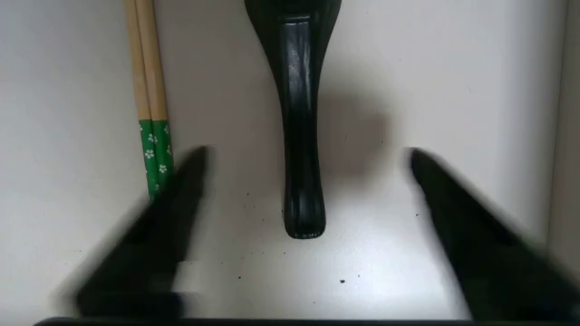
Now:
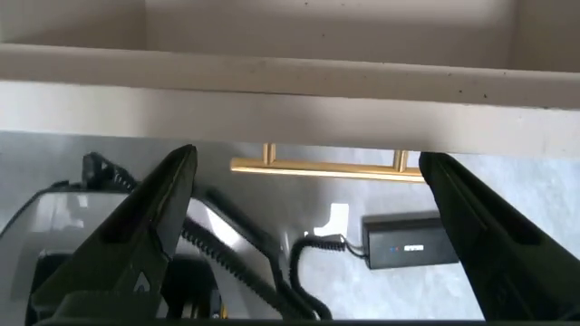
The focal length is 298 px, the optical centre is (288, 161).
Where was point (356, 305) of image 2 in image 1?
out of view
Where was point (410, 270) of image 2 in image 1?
out of view
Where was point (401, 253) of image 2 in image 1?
out of view
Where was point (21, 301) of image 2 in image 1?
out of view
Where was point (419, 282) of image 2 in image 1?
out of view
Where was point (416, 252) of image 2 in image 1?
out of view
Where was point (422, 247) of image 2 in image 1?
out of view
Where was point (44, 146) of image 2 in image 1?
out of view
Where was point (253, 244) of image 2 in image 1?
out of view
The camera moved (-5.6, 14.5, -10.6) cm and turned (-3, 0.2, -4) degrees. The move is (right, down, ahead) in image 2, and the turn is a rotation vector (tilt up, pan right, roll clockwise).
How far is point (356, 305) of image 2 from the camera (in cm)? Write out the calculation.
In image 1: out of view, so can't triangulate
Depth ≈ 80.6 cm
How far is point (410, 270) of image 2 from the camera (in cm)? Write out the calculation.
In image 1: out of view, so can't triangulate
Depth ≈ 76.5 cm
